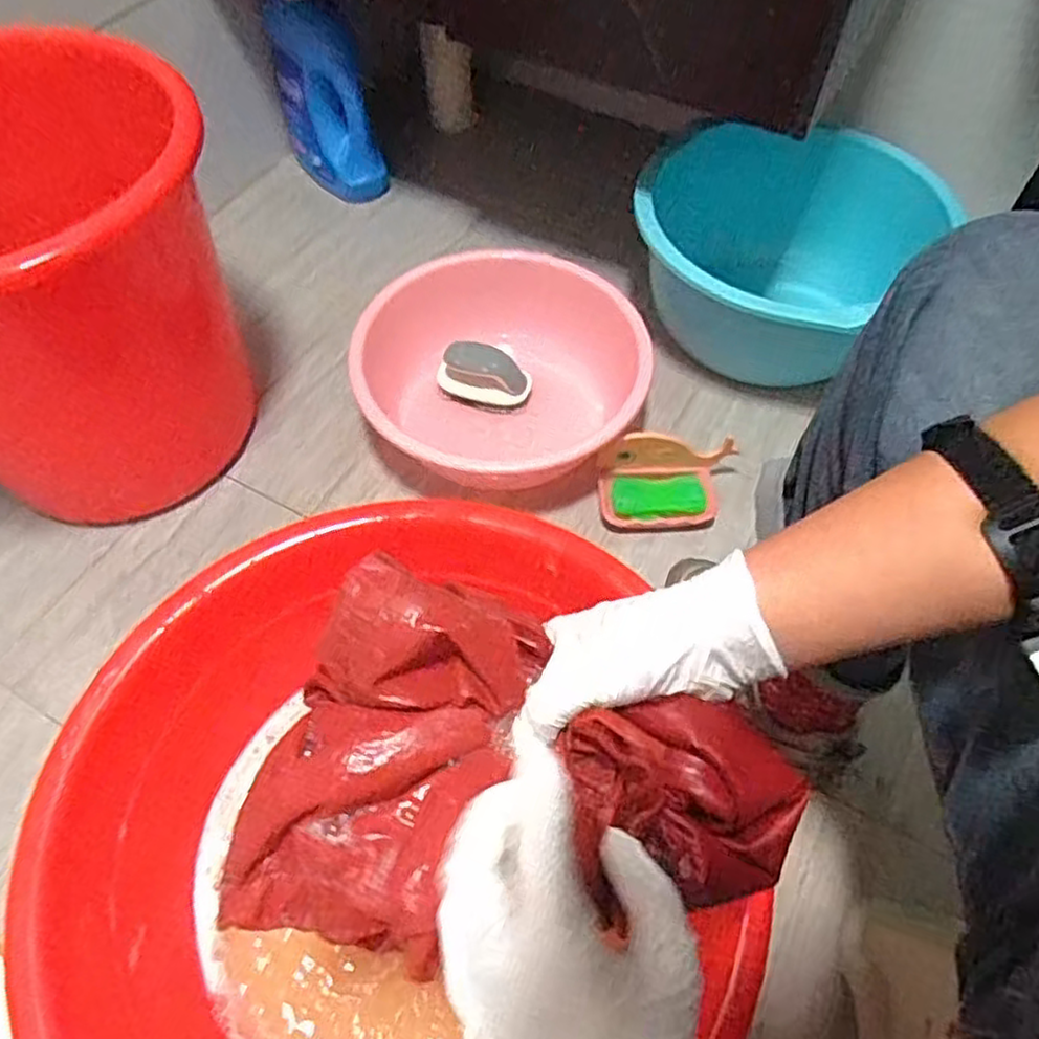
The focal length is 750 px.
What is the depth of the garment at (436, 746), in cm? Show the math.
Edges: (308, 682), (769, 888)
Actual size ~ 22.0 cm
Size in the image = sqrt((769 - 308)**2 + (888 - 682)**2) = 505 px
Depth = focal length * actual size / size in the image = 750 * 22.0 / 505 = 32.7 cm
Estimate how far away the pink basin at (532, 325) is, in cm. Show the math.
Edges: (346, 365), (654, 365)
Actual size ~ 35.1 cm
Size in the image = 654 - 346 = 308 px
Depth = focal length * actual size / size in the image = 750 * 35.1 / 308 = 85.5 cm
